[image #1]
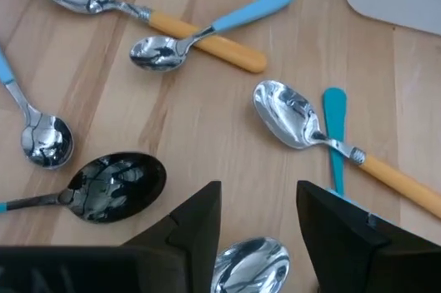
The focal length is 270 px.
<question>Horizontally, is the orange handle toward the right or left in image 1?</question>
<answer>Right</answer>
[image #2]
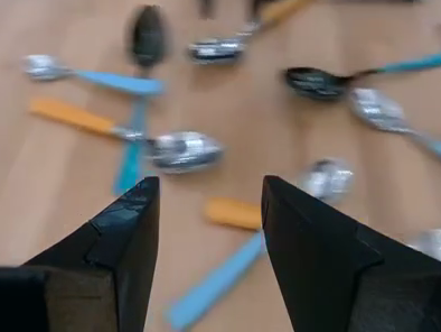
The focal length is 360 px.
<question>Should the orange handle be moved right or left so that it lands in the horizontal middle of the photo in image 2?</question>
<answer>Right</answer>
